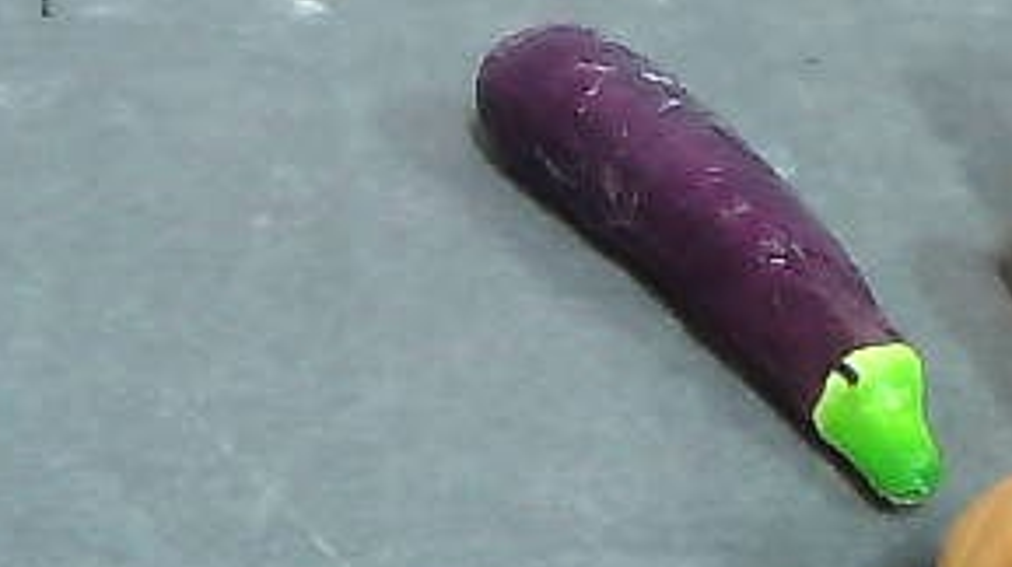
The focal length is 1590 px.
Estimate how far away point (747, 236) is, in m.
0.347
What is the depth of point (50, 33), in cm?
45.6
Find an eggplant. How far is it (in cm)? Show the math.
Location: (698, 239)
Edges: (673, 312), (787, 184)
Size in the image = √((787 - 673)² + (312 - 184)²) = 171 px
Actual size ≈ 3.9 cm
Distance from the camera = focal length × actual size / size in the image = 1590 × 3.9 / 171 = 36.3 cm
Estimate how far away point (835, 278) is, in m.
0.340
